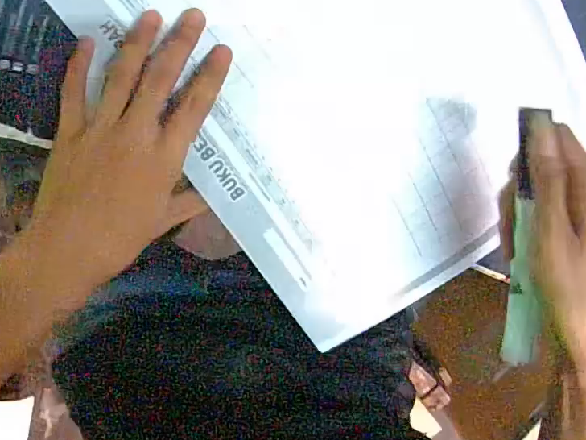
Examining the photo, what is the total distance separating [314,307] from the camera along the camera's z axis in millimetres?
360

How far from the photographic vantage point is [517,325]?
1.023 ft

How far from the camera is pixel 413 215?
1.145 ft

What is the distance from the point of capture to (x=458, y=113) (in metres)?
0.338

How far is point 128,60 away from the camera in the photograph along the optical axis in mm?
271
